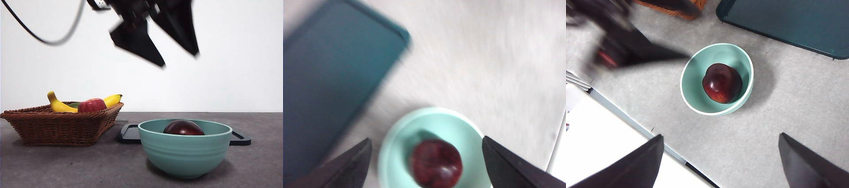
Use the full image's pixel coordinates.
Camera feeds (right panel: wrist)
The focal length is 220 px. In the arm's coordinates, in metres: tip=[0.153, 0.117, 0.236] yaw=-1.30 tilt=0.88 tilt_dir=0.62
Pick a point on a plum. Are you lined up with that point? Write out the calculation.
Plum: at (722, 82)
Spot straight below the gripper: (781, 171)
Error right in the image ≈ -0.060 m
Error up in the image ≈ 0.117 m
Image right, in the arm's axes = (cos(yaw), sin(yaw)) = (cos(-1.30), sin(-1.30)) = (0.267, -0.964)
Image up, in the arm's axes = (-sin(yaw), cos(yaw)) = (0.964, 0.267)
Move = error right × image right + error up × image up = -0.060 × (0.267, -0.964) + 0.117 × (0.964, 0.267) = (0.097, 0.089) m
Goal = tip + move = (0.153, 0.117) + (0.097, 0.089) = (0.250, 0.206) m
Distance to move = √(0.097² + 0.089²) = 0.132 m
Lined up (within 0.02 m)? 0.132 ≥ 0.02, so no
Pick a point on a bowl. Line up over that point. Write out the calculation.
Bowl: at (692, 77)
Spot straight below the gripper: (781, 171)
Error right in the image ≈ -0.127 m
Error up in the image ≈ 0.153 m
Image right, in the arm's axes = (cos(yaw), sin(yaw)) = (cos(-1.30), sin(-1.30)) = (0.267, -0.964)
Image up, in the arm's axes = (-sin(yaw), cos(yaw)) = (0.964, 0.267)
Move = error right × image right + error up × image up = -0.127 × (0.267, -0.964) + 0.153 × (0.964, 0.267) = (0.114, 0.163) m
Goal = tip + move = (0.153, 0.117) + (0.114, 0.163) = (0.267, 0.280) m
Distance to move = √(0.114² + 0.163²) = 0.199 m
Lined up before moving (within 0.02 m)? 0.199 ≥ 0.02, so no
